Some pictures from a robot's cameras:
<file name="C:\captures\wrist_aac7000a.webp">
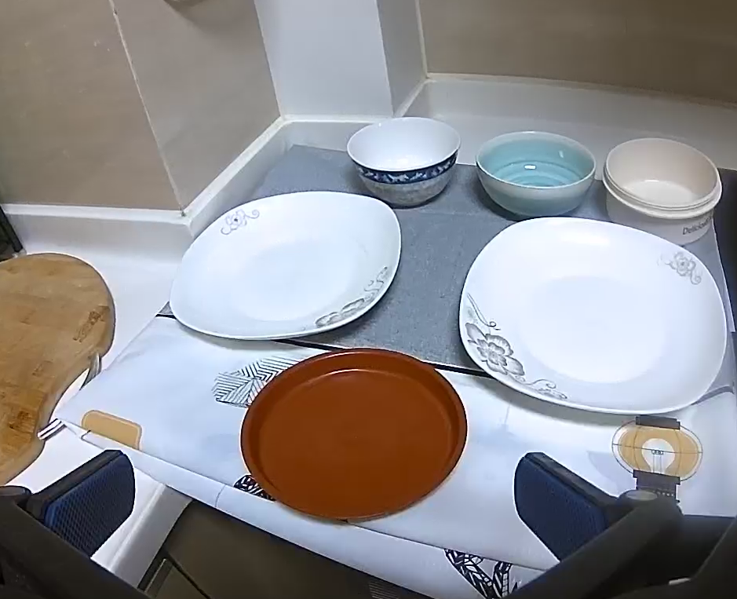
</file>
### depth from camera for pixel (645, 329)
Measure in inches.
about 17.3 inches

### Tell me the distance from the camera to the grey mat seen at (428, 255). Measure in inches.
about 21.7 inches

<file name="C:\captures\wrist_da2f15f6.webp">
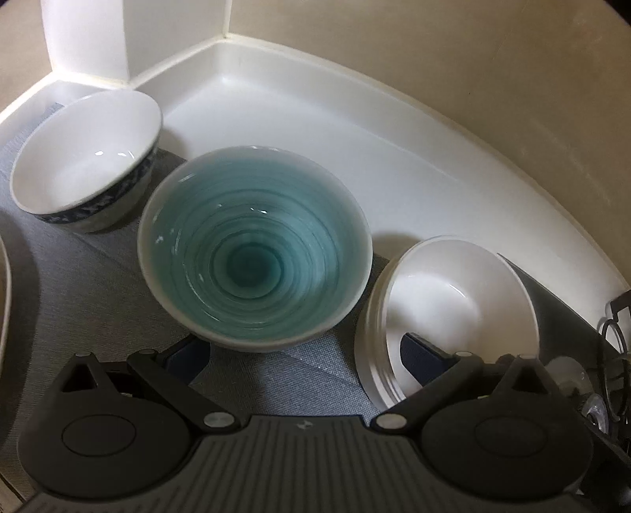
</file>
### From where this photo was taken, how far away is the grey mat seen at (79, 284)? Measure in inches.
about 6.0 inches

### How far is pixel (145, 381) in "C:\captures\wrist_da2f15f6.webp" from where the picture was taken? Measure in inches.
about 2.8 inches

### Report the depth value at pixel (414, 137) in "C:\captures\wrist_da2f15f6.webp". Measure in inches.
about 11.1 inches

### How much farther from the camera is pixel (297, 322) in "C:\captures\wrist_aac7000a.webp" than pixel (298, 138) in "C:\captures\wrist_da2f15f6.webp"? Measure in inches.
8.9 inches

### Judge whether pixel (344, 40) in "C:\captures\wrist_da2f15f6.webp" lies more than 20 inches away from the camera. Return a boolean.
false

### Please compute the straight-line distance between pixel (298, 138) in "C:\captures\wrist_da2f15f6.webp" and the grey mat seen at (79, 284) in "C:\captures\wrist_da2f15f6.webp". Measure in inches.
about 9.0 inches

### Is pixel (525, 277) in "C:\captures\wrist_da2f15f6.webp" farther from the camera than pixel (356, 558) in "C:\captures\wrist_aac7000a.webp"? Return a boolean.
false

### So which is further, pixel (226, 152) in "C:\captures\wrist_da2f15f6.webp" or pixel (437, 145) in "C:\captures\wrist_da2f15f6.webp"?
pixel (437, 145) in "C:\captures\wrist_da2f15f6.webp"

